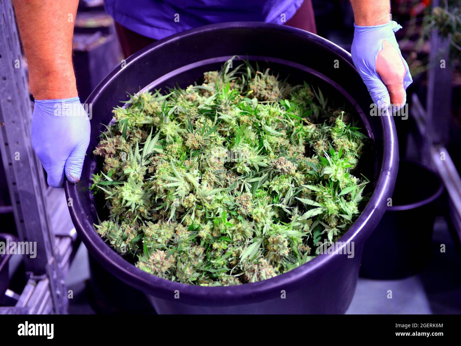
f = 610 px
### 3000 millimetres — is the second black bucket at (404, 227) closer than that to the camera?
Yes.

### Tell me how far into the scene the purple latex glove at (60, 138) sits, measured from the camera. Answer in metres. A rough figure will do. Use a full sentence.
The purple latex glove at (60, 138) sits 0.98 metres from the camera.

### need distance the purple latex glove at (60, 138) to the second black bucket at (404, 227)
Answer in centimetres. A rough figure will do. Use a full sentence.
The actual distance between the purple latex glove at (60, 138) and the second black bucket at (404, 227) is close to 77 centimetres.

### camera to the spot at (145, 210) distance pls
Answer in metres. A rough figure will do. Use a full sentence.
The spot at (145, 210) lies at roughly 0.94 metres from the camera.

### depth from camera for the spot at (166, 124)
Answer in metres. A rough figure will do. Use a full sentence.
Relative to the camera, the spot at (166, 124) sits at a depth of 1.01 metres.

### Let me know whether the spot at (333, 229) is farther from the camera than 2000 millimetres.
No.

